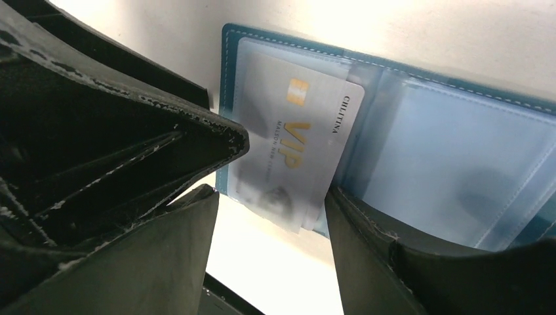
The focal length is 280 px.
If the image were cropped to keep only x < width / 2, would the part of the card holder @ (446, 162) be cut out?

Yes.

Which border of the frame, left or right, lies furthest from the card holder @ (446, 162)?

Left.

